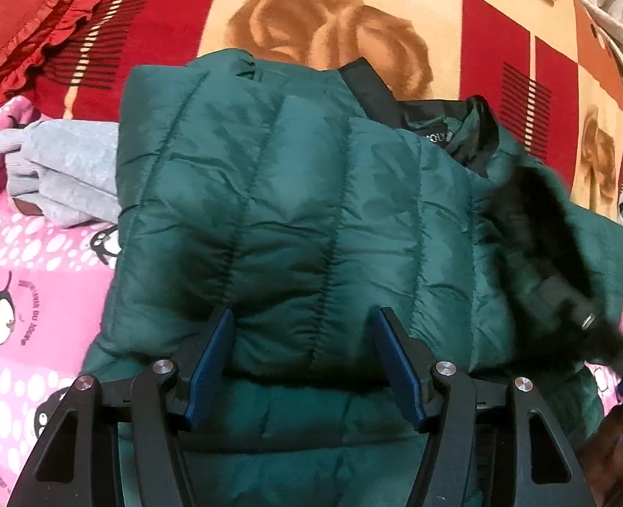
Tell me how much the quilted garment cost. Can't tell from the photo
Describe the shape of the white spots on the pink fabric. Round to oval dots
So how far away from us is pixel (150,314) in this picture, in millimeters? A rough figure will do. 109
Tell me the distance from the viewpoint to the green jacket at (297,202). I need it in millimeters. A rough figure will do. 136
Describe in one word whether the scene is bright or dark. Bright
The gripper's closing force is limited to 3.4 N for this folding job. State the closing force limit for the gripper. 3.4 N
